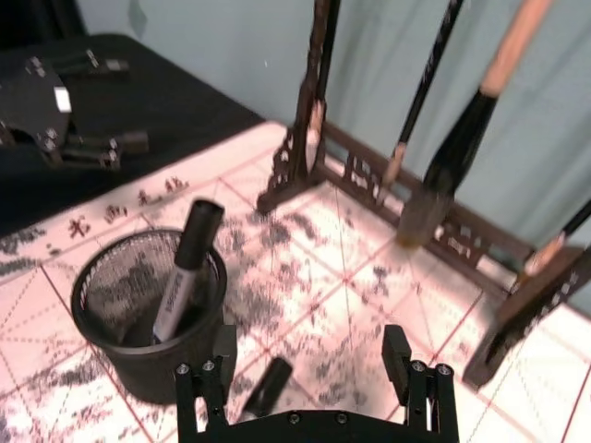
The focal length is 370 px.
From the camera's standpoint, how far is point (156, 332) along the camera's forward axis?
0.25 m

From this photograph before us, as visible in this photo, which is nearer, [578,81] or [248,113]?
[578,81]

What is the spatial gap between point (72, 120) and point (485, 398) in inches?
15.42

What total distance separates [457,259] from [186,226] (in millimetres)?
218

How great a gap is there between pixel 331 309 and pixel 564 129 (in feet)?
0.81

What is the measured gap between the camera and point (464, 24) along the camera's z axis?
1.031ft

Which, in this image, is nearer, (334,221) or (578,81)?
(578,81)

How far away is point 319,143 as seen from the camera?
353 mm

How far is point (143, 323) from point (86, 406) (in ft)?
0.22

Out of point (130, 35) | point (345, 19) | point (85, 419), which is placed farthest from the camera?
point (130, 35)

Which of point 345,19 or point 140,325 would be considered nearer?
point 140,325

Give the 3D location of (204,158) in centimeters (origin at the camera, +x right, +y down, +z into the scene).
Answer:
(-11.2, -8.0, 45.8)

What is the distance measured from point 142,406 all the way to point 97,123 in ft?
1.27

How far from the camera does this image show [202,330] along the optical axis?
0.20 metres

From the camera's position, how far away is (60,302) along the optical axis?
12.03 inches

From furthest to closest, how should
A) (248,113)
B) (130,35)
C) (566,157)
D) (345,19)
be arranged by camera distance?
1. (130,35)
2. (248,113)
3. (345,19)
4. (566,157)

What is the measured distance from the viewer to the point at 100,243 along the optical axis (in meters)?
0.35

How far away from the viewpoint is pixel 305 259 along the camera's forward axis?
1.187ft

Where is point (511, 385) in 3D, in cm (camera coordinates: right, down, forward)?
(17.7, 13.3, 29.3)

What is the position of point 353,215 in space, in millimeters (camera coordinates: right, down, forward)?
(68, -7, 411)

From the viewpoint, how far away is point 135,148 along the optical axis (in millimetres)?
296

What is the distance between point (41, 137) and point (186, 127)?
0.808ft

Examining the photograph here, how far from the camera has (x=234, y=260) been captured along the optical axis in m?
0.35
